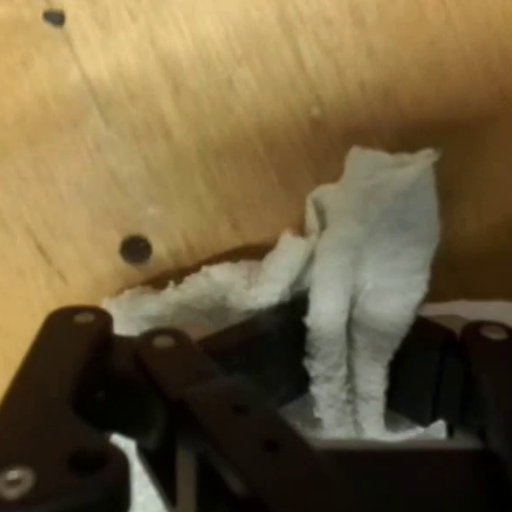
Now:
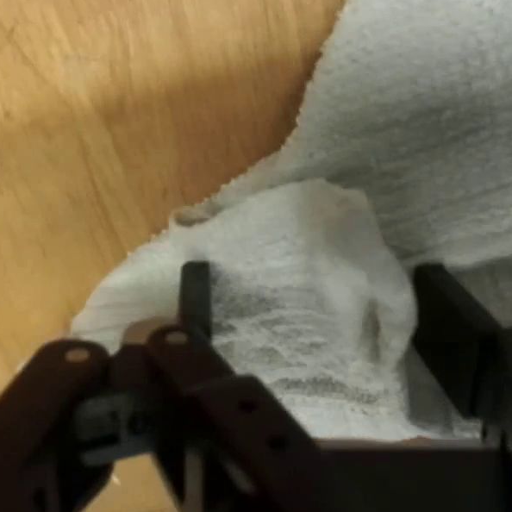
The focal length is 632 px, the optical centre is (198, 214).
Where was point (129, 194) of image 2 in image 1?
out of view
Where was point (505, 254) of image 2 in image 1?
out of view
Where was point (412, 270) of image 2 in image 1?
moved
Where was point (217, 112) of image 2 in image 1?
out of view
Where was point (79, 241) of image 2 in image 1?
out of view
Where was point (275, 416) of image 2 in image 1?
on the gripper
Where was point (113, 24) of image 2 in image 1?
out of view
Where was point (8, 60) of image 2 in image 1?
out of view
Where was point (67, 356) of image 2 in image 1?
on the gripper
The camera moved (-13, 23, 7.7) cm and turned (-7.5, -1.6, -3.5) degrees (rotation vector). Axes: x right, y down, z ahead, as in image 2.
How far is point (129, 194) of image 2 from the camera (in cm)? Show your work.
Same point in image 1: out of view, so can't triangulate
Depth ≈ 18.7 cm
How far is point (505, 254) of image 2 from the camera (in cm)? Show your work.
Same point in image 1: out of view, so can't triangulate
Depth ≈ 16.8 cm
